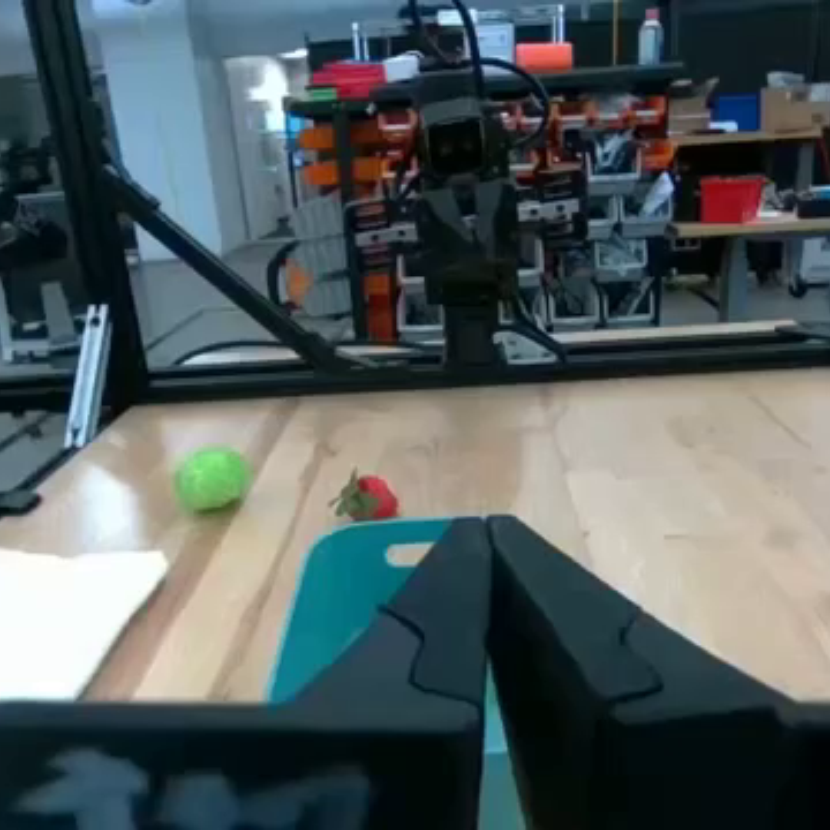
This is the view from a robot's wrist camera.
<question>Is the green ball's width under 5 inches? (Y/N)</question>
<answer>Y</answer>
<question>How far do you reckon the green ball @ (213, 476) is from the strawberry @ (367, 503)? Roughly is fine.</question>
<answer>5 inches</answer>
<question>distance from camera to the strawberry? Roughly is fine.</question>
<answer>20 inches</answer>
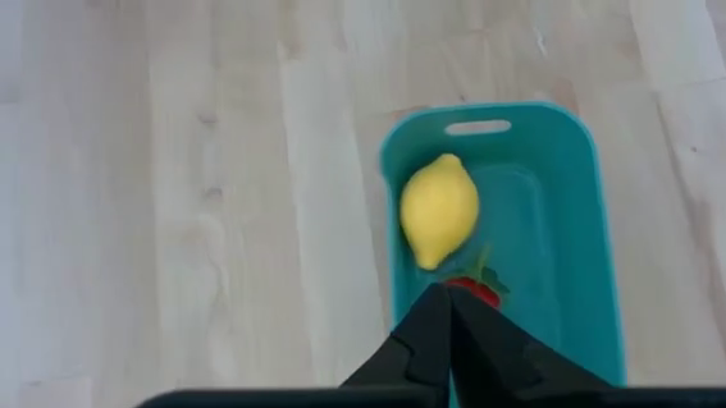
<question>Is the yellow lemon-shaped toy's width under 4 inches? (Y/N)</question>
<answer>Y</answer>
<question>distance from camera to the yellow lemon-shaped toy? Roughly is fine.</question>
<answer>8 inches</answer>
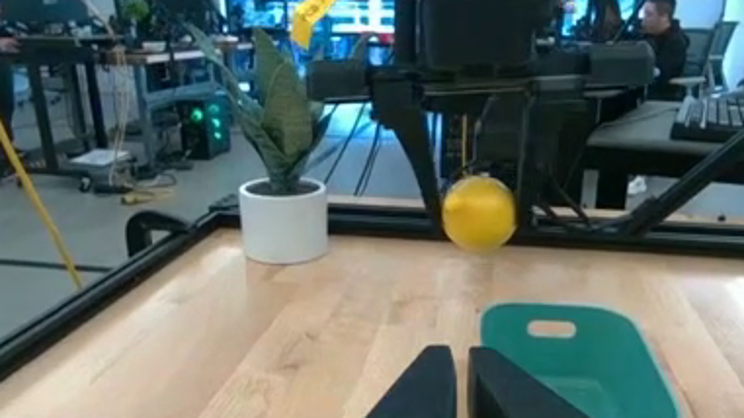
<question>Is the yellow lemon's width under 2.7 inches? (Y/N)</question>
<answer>Y</answer>
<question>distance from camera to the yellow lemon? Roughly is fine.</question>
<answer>14 inches</answer>
